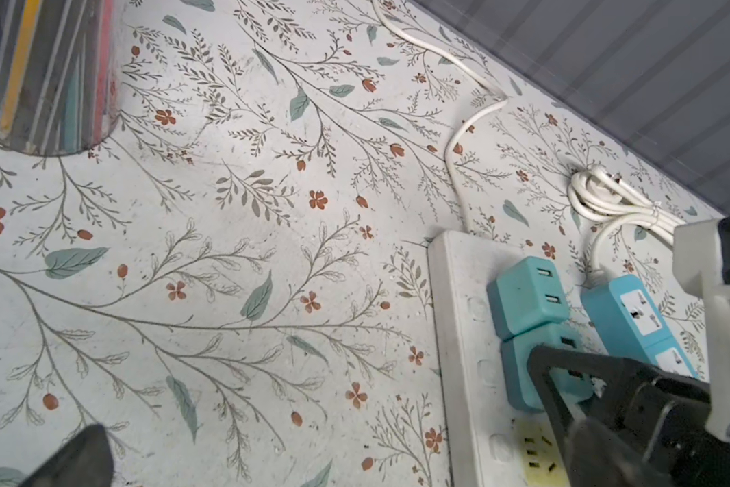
1. If the photo were rotated 90 degrees clockwise, would the white power strip at <505, 481> appear above or below the plug at <628, 325>? Return JSON.
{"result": "above"}
2. If you crop this photo from the bottom edge upward, is the white power strip at <505, 481> the last of the two to be cut away, compared with the plug at <628, 325>? Return JSON.
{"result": "no"}
3. Pushed sideways the short way to the frame's border, which border does the white power strip at <505, 481> hit, right or left? Return JSON.
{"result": "right"}
4. Suppose the plug at <628, 325> gets bumped leftward in the photo. Does that move it toward the centre? Return JSON.
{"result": "yes"}
5. If you index the photo as a matrix with rows counted from the top, does the plug at <628, 325> sit in a later row than the white power strip at <505, 481>? Return JSON.
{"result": "no"}
